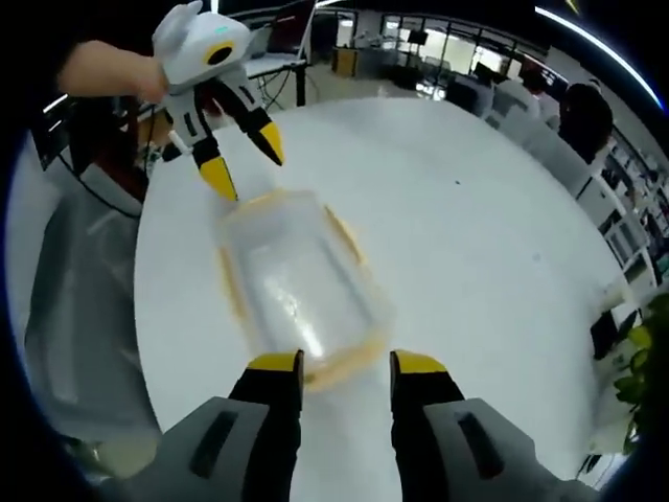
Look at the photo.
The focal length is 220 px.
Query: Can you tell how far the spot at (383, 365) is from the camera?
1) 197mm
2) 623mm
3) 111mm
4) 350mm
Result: 1) 197mm
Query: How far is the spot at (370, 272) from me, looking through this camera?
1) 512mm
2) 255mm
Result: 2) 255mm
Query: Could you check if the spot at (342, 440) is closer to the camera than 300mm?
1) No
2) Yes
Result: 2) Yes
